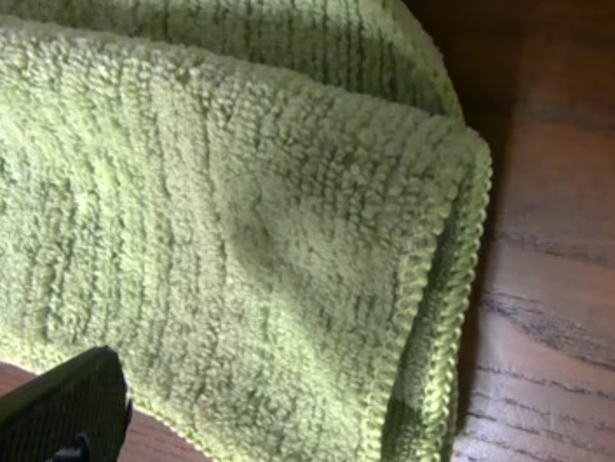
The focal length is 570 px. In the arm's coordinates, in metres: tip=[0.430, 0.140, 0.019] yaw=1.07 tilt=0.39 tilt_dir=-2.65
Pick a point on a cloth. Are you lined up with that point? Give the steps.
Cloth: at (164, 159)
Going straight down, the gripper lands at: (396, 377)
Error right in the image ≈ -0.052 m
Error up in the image ≈ 0.034 m
Image right, in the arm's axes = (cos(yaw), sin(yaw)) = (cos(1.07), sin(1.07)) = (0.480, 0.877)
Image up, in the arm's axes = (-sin(yaw), cos(yaw)) = (-0.877, 0.480)
Move = error right × image right + error up × image up = -0.052 × (0.480, 0.877) + 0.034 × (-0.877, 0.480) = (-0.055, -0.029) m
Target = tip + move = (0.430, 0.140) + (-0.055, -0.029) = (0.375, 0.111) m
Length of the move = √((-0.055)² + (-0.029)²) = 0.062 m
Lined up (within 0.02 m)? 0.062 ≥ 0.02, so no
